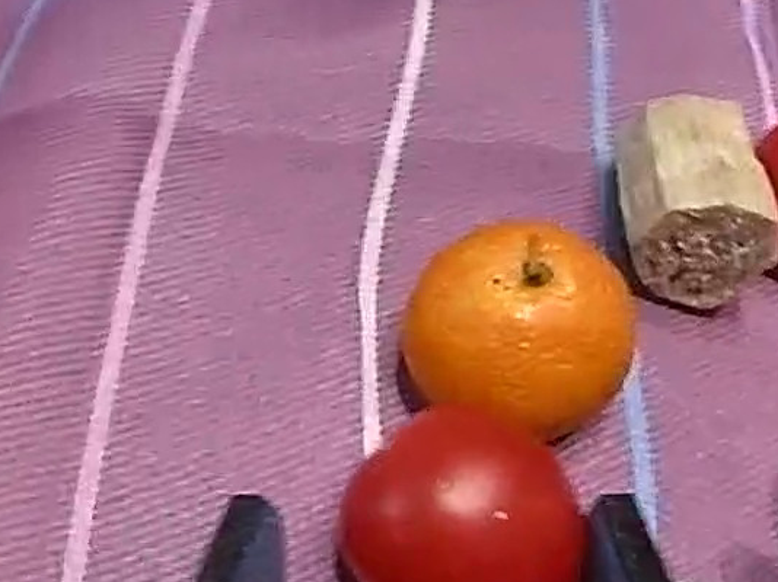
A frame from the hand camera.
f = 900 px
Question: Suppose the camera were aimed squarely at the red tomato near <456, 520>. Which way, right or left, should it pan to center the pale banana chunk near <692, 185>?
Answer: right

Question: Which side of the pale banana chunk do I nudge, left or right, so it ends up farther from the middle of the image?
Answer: left

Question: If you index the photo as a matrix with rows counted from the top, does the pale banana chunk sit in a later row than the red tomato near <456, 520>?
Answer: no

